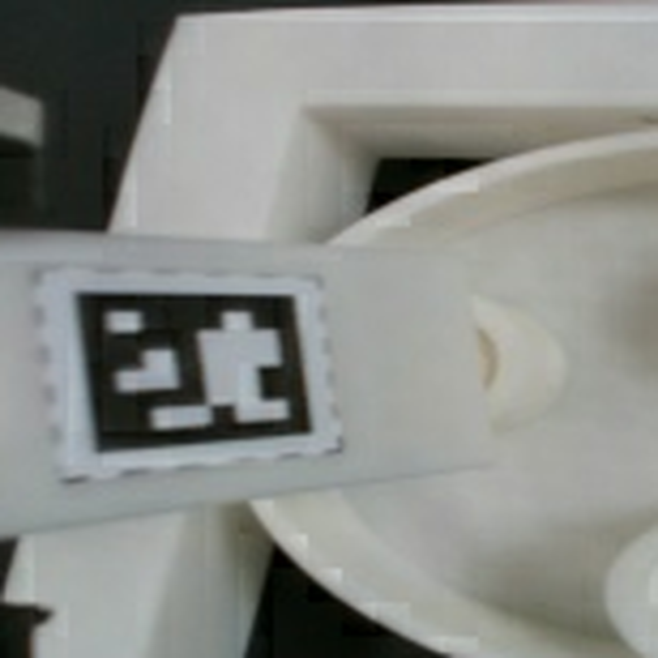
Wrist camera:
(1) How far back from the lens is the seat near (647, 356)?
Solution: 13.9 centimeters.
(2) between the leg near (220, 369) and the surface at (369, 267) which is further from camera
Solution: The surface at (369, 267).
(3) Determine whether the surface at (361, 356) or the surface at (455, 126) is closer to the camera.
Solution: The surface at (361, 356).
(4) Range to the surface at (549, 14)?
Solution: 13.1 centimeters.
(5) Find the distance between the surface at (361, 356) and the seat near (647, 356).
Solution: 5.4 centimeters.
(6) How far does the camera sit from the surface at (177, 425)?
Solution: 7.2 centimeters.
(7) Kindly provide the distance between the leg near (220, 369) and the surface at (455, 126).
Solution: 8.4 centimeters.
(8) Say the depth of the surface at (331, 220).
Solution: 15.4 centimeters.
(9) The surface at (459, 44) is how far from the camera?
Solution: 13.4 centimeters.
